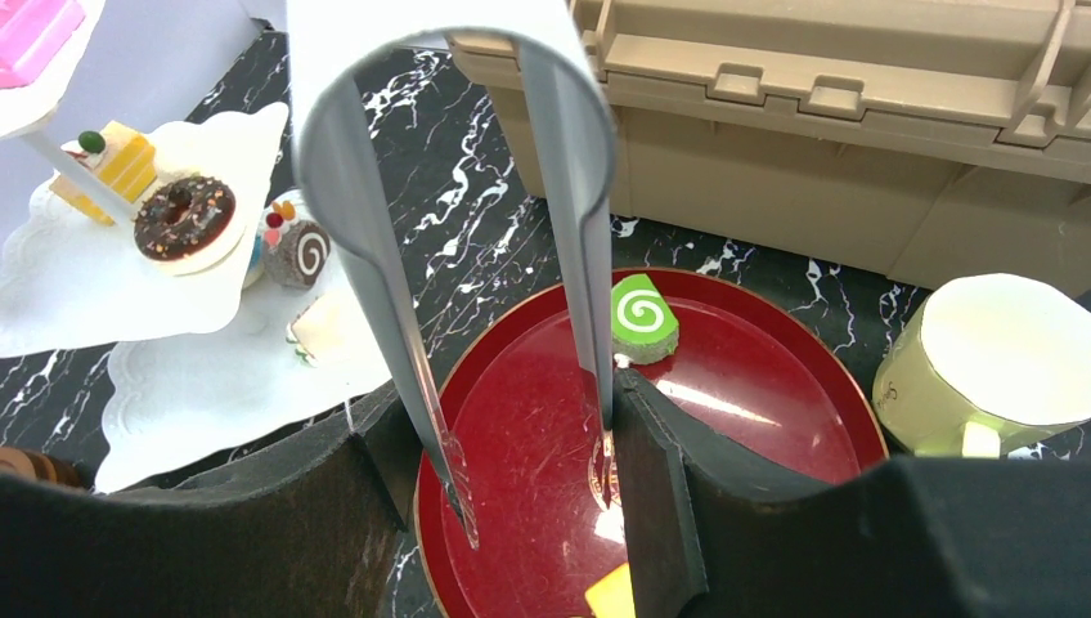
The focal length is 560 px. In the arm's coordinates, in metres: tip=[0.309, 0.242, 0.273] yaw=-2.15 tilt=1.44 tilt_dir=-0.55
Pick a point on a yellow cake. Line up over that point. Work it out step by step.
Yellow cake: pixel (122, 168)
Going straight down, the gripper lands at: (608, 545)
Error right in the image ≈ -0.318 m
Error up in the image ≈ 0.239 m
Image right, in the arm's axes = (cos(yaw), sin(yaw)) = (cos(-2.15), sin(-2.15)) = (-0.547, -0.837)
Image up, in the arm's axes = (-sin(yaw), cos(yaw)) = (0.837, -0.547)
Move = error right × image right + error up × image up = -0.318 × (-0.547, -0.837) + 0.239 × (0.837, -0.547) = (0.374, 0.135) m
Target = tip + move = (0.309, 0.242) + (0.374, 0.135) = (0.683, 0.377) m
Distance to move = √(0.374² + 0.135²) = 0.398 m
Lined up to begin with (within 0.02 m)? 0.398 ≥ 0.02, so no
